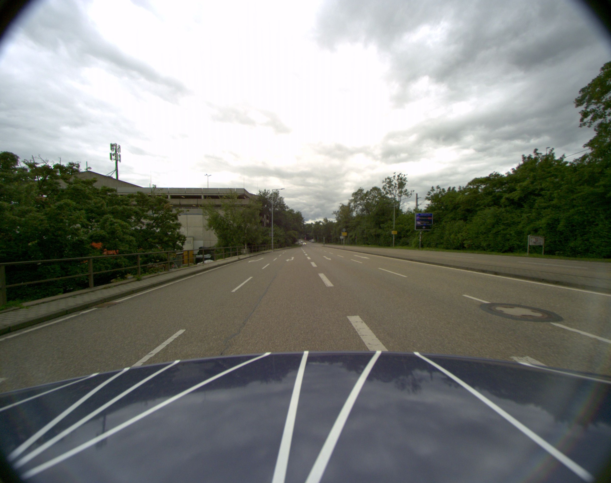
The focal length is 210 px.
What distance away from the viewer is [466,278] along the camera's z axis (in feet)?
28.1

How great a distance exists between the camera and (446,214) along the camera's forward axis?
95.4 ft

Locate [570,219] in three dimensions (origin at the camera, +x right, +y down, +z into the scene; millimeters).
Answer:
(17000, -1562, 13814)

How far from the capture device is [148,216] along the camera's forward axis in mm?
13180

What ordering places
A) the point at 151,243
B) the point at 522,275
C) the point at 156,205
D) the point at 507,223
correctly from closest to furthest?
the point at 522,275, the point at 156,205, the point at 151,243, the point at 507,223

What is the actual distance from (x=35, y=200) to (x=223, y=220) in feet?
65.0

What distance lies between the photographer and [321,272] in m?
11.2

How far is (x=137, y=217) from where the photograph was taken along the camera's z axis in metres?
11.0

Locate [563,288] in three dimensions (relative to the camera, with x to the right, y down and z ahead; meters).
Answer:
(7.59, 1.31, 6.35)

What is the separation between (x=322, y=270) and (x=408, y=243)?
2919cm

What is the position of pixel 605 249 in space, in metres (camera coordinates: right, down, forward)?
(17.13, 0.33, 12.30)

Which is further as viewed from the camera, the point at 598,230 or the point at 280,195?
the point at 280,195

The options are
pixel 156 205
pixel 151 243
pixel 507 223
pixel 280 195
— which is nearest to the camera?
pixel 156 205

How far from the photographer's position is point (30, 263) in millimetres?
6251

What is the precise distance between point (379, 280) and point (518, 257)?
46.3 ft

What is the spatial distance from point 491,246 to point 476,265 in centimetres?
1226

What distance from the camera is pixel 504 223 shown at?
60.6ft

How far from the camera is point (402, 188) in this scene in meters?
44.7

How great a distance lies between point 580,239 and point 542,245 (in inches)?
86.0

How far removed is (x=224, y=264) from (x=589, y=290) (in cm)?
1735

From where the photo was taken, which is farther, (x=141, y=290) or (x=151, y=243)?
(x=151, y=243)

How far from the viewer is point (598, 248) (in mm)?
12923

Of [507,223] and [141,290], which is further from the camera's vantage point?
[507,223]
